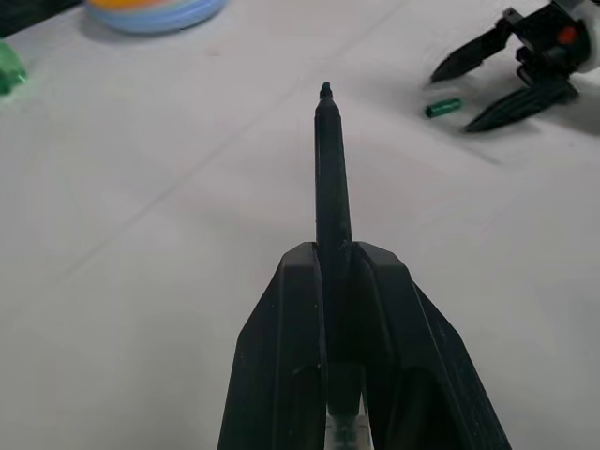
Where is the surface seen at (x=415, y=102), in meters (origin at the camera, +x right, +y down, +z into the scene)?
(0.106, -0.114, 0.338)

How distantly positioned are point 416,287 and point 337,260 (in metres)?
0.02

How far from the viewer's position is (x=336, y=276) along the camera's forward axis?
0.09 m

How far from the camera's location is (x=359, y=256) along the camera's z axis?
0.08 metres

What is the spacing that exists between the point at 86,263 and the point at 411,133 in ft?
0.89

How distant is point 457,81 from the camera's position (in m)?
0.35

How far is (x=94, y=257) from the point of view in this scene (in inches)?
10.29

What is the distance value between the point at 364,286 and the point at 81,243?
0.26m

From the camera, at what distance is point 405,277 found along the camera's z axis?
73 millimetres

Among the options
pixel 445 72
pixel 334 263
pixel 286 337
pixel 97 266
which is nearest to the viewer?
pixel 286 337

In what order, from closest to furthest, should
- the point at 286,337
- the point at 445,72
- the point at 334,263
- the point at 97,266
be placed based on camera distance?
the point at 286,337
the point at 334,263
the point at 97,266
the point at 445,72

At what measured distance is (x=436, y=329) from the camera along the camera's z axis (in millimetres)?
65

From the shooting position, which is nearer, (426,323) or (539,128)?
(426,323)

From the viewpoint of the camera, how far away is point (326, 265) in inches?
3.40

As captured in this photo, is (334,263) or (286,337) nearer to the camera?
(286,337)

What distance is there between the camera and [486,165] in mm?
284

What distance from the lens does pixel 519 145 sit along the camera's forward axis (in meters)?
0.29

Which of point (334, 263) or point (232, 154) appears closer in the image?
point (334, 263)

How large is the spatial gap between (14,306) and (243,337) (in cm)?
25.2

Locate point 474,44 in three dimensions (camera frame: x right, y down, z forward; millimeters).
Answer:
(158, -165, 331)

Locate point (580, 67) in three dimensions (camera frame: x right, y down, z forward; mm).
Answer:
(224, -128, 291)
